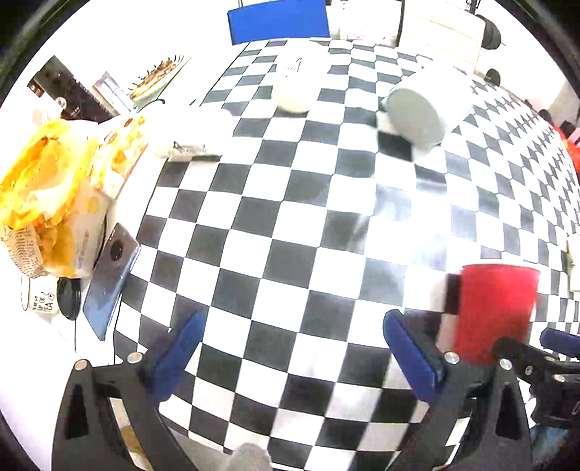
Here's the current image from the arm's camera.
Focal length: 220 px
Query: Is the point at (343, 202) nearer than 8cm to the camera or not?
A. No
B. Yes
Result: A.
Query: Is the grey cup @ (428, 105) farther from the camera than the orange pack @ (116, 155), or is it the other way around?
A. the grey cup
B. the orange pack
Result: B.
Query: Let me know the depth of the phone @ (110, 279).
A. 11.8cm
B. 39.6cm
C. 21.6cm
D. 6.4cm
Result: C.
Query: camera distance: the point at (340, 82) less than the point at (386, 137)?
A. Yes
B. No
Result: B.
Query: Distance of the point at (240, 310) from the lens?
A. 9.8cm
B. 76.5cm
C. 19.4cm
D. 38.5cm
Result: C.
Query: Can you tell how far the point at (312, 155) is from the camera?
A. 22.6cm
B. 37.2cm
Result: A.
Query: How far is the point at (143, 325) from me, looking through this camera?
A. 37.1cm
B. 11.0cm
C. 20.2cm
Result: C.
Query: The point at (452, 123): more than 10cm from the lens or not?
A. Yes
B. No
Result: A.
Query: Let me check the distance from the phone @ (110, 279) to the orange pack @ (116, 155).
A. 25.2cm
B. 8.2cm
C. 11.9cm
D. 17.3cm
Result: D.
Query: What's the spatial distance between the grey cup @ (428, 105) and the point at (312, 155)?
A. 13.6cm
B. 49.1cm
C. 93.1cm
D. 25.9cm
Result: A.
